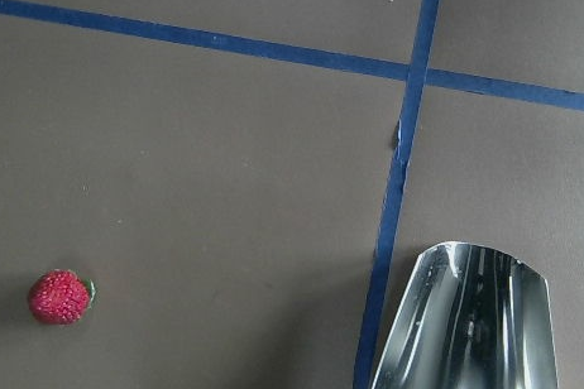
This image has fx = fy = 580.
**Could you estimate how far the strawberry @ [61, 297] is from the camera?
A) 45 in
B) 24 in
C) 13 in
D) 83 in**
C

